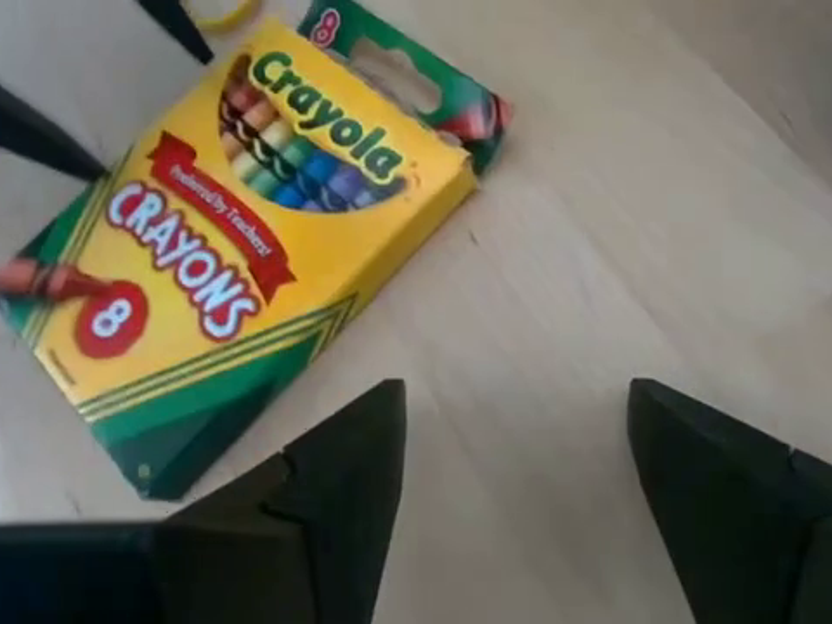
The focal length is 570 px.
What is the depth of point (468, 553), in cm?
10.8
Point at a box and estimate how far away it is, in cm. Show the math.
Pixel: (274, 196)
Edges: (71, 403), (375, 92)
Size in the image = √((375 − 71)² + (403 − 92)²) = 435 px
Physical size ≈ 9.5 cm
Depth = focal length × physical size / size in the image = 570 × 9.5 / 435 = 12.4 cm
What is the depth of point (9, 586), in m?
0.04
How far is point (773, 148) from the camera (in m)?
0.12
